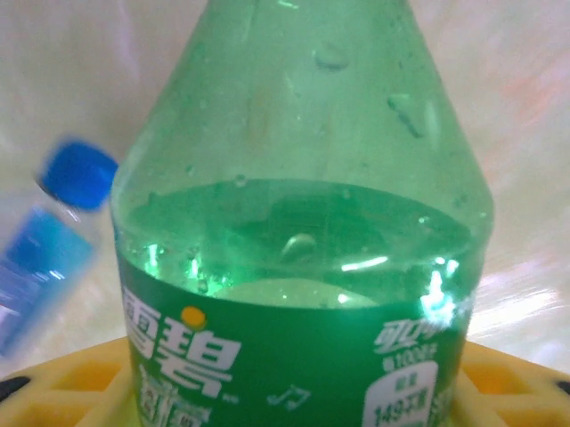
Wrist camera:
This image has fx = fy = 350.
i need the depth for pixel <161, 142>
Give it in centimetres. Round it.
19 centimetres.
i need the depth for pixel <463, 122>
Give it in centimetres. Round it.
18 centimetres.
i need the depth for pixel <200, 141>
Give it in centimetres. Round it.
19 centimetres.
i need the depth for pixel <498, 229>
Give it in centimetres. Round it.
19 centimetres.
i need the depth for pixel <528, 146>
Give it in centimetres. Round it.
18 centimetres.
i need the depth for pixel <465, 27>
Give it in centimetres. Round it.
18 centimetres.
